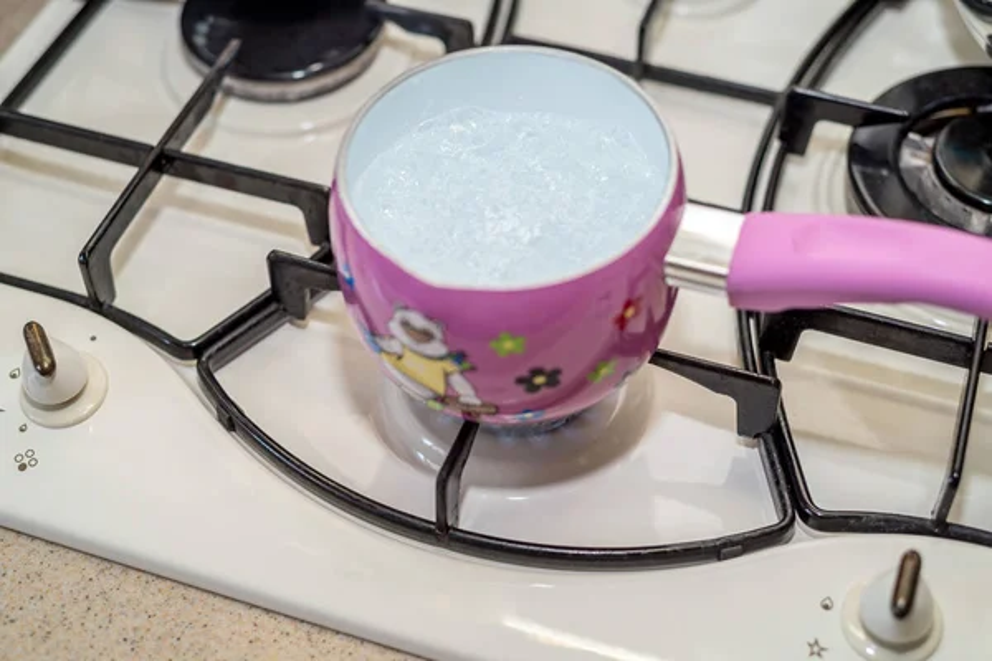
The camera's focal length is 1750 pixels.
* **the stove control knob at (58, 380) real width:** 4 centimeters.
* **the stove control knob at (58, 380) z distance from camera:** 70 centimeters.
